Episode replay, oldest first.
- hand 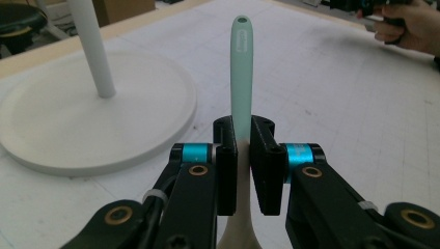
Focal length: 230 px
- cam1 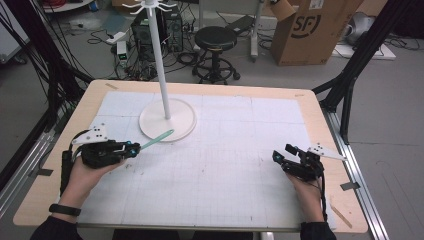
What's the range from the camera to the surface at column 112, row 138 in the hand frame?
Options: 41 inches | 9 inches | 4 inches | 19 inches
9 inches
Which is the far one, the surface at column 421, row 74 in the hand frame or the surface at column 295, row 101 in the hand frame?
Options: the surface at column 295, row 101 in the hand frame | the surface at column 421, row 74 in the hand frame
the surface at column 421, row 74 in the hand frame
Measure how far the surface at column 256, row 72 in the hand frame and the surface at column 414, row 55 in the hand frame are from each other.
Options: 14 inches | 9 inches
14 inches
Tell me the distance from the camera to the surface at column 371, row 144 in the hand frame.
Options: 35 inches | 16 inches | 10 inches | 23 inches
10 inches
